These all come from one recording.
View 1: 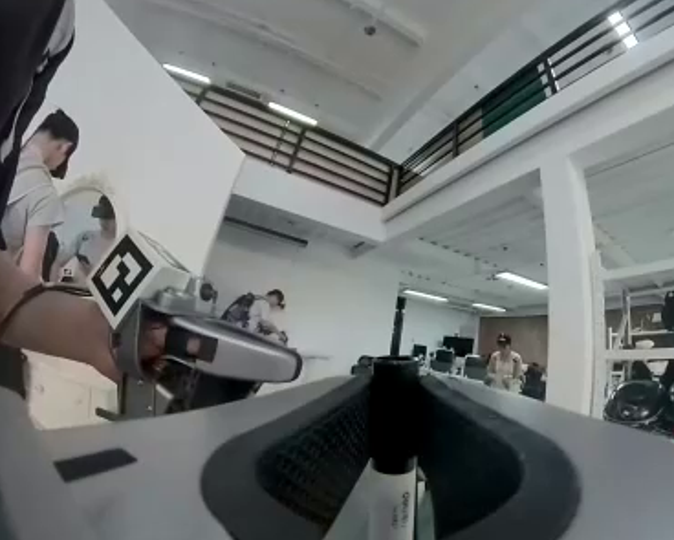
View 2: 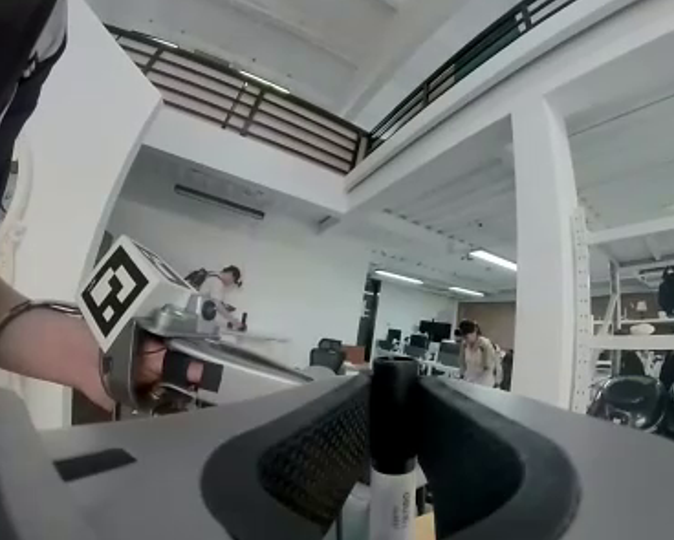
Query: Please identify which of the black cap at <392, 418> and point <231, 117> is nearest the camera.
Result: Between the black cap at <392, 418> and point <231, 117>, the one that comes first in depth is the black cap at <392, 418>.
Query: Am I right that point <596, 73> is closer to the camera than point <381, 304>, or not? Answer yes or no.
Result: Yes
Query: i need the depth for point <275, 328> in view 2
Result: The depth of point <275, 328> in view 2 is 4.26 m.
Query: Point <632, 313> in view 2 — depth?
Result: Seen from the camera, point <632, 313> in view 2 lies at a depth of 3.20 m.
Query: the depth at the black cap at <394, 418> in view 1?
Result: The camera sees the black cap at <394, 418> in view 1 at a depth of 0.10 m.
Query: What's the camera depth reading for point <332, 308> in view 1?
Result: Looking through the camera, point <332, 308> in view 1 is about 4.73 m away.
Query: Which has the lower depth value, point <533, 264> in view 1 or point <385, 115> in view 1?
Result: Of point <533, 264> in view 1 and point <385, 115> in view 1, the one in front from the camera's view is point <533, 264> in view 1.
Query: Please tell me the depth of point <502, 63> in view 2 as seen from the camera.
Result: Looking through the camera, point <502, 63> in view 2 is about 1.21 m away.
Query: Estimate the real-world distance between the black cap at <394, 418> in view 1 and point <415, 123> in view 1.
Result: In the real scene, the black cap at <394, 418> in view 1 and point <415, 123> in view 1 are separated by 5.57 m, point to point.
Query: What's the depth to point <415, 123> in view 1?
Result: The range from the camera to point <415, 123> in view 1 is 4.68 m.
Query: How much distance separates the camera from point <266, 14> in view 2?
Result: Point <266, 14> in view 2 appears at a camera distance of 3.93 m.
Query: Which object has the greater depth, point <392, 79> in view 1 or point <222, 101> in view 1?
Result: Comparing point <222, 101> in view 1 and point <392, 79> in view 1, the more distant object is point <392, 79> in view 1.
